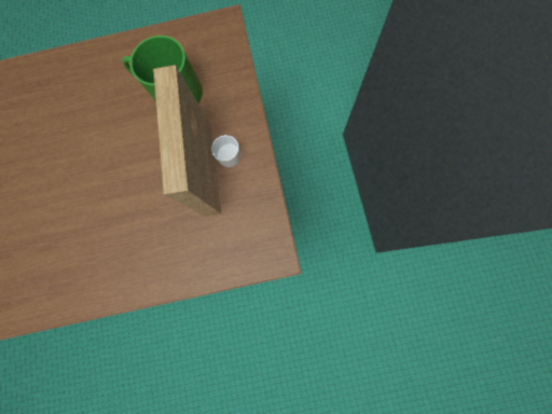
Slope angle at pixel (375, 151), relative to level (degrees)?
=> 90°
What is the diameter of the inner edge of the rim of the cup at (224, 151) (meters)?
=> 0.043 m
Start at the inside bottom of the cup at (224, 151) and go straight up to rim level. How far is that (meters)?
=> 0.031 m
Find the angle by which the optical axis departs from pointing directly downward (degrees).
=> 11°
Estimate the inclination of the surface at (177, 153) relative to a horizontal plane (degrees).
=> 1°
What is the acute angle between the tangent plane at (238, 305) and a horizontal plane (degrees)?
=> 0°
